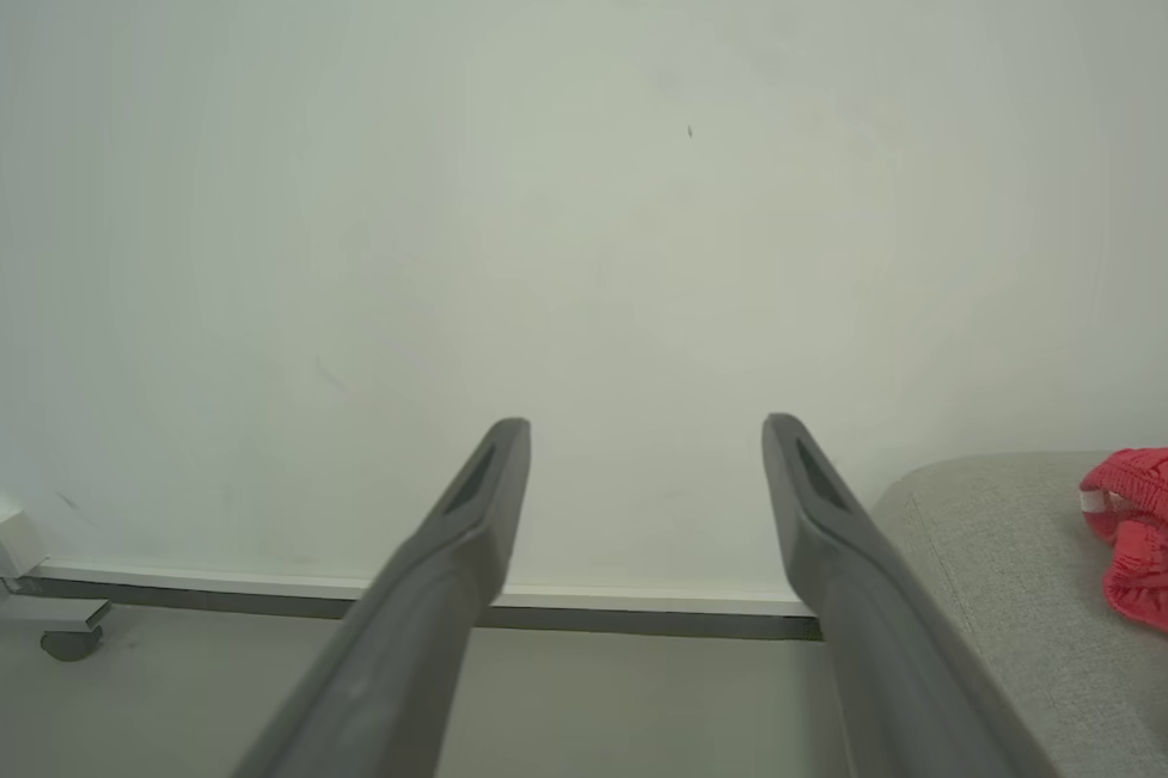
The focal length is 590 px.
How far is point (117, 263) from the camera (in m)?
0.61
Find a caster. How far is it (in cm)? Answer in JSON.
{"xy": [68, 644], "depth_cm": 71.0}
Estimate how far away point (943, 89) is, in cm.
47.2
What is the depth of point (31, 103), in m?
0.55
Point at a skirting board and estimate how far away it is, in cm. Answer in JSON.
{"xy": [636, 599], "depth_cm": 71.8}
